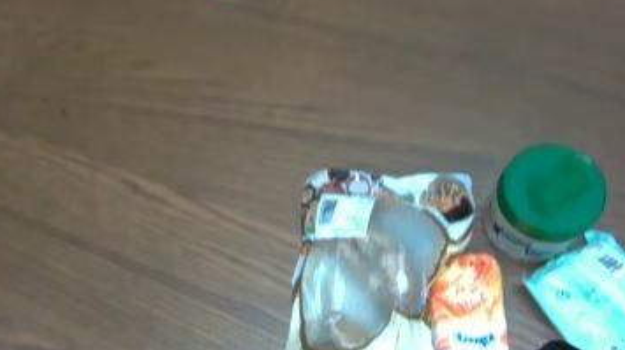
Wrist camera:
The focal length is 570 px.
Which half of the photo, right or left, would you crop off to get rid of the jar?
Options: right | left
right
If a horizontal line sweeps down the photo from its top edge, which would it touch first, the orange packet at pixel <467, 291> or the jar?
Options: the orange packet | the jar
the jar
